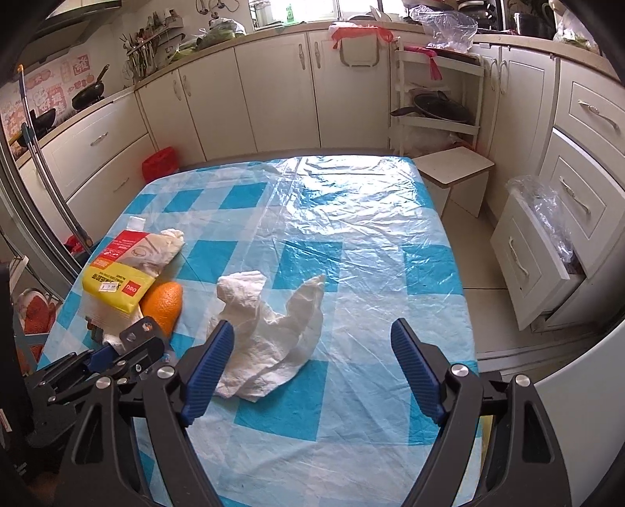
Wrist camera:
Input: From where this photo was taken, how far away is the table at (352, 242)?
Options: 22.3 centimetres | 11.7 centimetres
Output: 22.3 centimetres
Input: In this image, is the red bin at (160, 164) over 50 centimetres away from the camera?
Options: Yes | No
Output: Yes
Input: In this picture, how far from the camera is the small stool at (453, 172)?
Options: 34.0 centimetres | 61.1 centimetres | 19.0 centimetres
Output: 61.1 centimetres
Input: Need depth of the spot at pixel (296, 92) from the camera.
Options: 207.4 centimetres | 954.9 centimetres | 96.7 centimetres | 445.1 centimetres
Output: 96.7 centimetres
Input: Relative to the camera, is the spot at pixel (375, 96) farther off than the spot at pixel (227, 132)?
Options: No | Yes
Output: No
